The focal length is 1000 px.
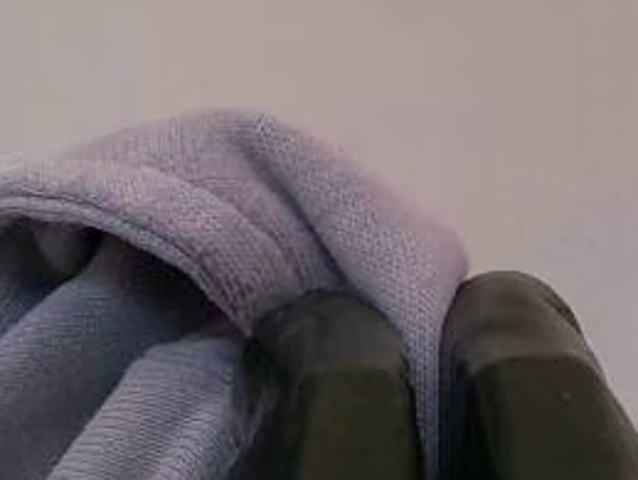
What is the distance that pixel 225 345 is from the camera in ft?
0.329

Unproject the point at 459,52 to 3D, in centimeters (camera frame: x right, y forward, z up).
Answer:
(6.7, 47.4, 8.9)

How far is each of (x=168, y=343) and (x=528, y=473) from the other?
48 mm

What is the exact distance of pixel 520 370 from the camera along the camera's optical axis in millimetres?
76

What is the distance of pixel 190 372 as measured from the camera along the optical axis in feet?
0.321

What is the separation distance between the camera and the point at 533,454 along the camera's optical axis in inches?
2.59

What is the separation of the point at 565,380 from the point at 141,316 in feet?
0.154

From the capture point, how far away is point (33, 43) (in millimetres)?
525

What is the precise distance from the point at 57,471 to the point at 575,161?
0.389 metres

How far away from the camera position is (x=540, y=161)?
454 millimetres

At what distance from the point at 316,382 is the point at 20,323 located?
4.3 cm

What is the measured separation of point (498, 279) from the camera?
3.79 inches

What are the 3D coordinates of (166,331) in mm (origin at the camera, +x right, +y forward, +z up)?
(-16, 104, -9)

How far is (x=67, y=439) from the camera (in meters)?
0.104

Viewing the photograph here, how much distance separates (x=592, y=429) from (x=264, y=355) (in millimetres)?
27

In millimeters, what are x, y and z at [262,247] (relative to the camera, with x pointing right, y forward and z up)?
(-5, 94, -1)

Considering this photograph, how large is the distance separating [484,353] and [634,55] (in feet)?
1.353

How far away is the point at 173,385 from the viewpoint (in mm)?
97
